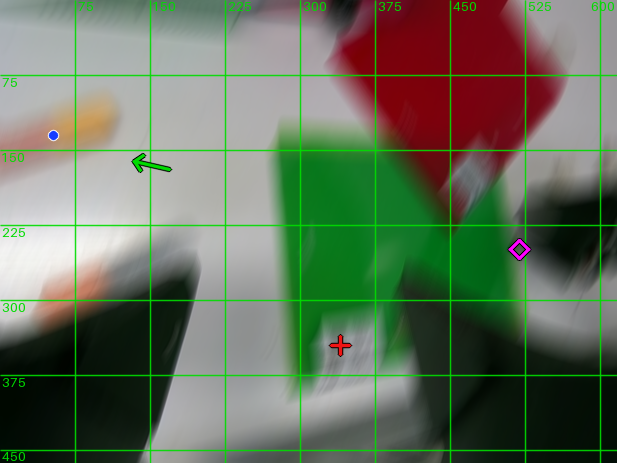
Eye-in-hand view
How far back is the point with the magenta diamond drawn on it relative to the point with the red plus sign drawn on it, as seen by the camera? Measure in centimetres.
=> 13.7 centimetres.
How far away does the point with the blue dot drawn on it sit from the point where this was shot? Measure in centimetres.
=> 27.9 centimetres.
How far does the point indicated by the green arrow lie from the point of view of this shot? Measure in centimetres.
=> 31.3 centimetres.
